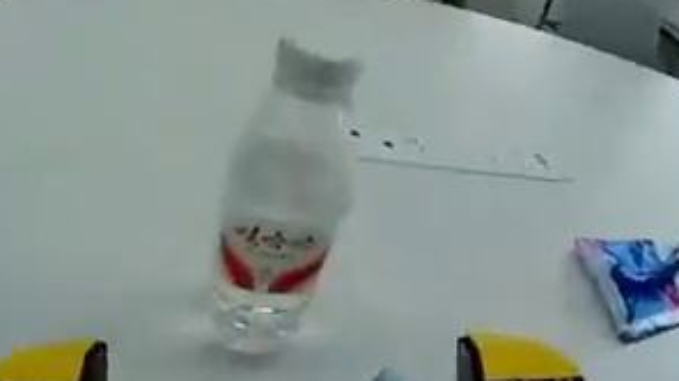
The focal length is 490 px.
Input: Using a camera frame where z increases straight out from the lens, is the z value of the bottle near (285, 193) larger than that of the blue tissue packet near (643, 278)?
Output: No
Input: For a person standing opposite the camera and facing it, which side of the bottle near (285, 193) is the blue tissue packet near (643, 278) on from their point of view, right or left?
Output: Left
Input: Which side of the blue tissue packet near (643, 278), left or right from the camera's view, is farther from the bottle near (285, 193) for a hand to reach in?
Output: Right
Input: Considering only the blue tissue packet near (643, 278) and the bottle near (285, 193), is the bottle near (285, 193) in the background or the foreground?
Output: The foreground
Input: If y counts upward from the bottom of the image, does max(y of the blue tissue packet near (643, 278), y of the bottle near (285, 193)) equal the y of the blue tissue packet near (643, 278)?
Output: No
